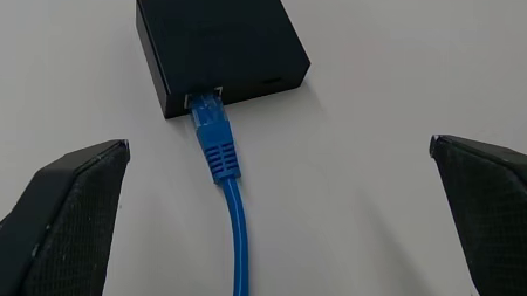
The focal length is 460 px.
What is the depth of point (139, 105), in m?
0.169
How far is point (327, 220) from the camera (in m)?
0.159
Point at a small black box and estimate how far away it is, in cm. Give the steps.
Location: (221, 38)
Edge pixels: (147, 59), (291, 25)
Span in the image = sqrt((291 - 147)^2 + (59 - 25)^2) = 148 px
Real span: about 5.6 cm
Depth = focal length * real span / span in the image = 460 * 5.6 / 148 = 17.4 cm
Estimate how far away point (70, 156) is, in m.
0.090
